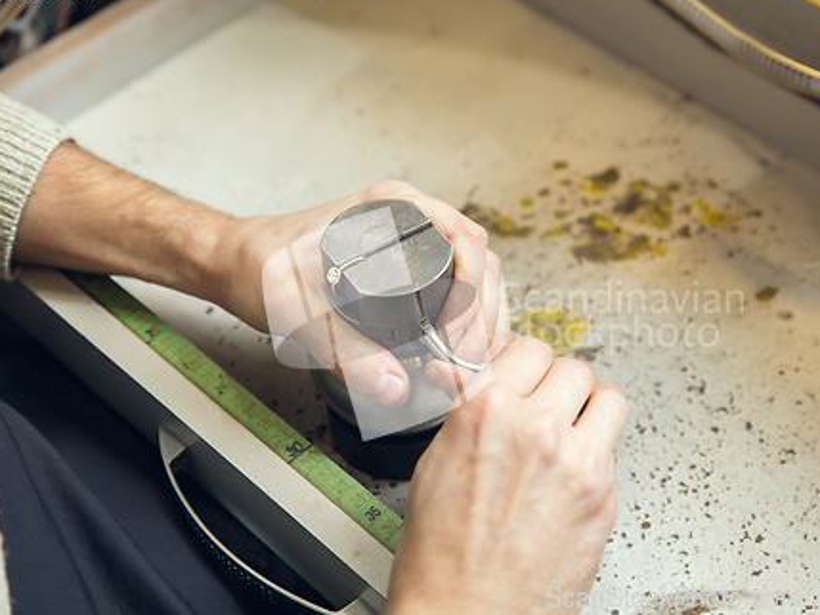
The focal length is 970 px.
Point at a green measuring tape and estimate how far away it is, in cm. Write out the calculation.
Position in the image: (245, 409)
Edge pixels: (69, 272), (398, 539)
Size in pixels = sqrt((398 - 69)**2 + (539 - 272)**2) = 424 px
Physical size ~ 21.5 cm
Distance = focal length * physical size / size in pixels = 970 * 21.5 / 424 = 49.2 cm
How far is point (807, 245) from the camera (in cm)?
61.1
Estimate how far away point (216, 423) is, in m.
0.487
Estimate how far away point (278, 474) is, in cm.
46.9
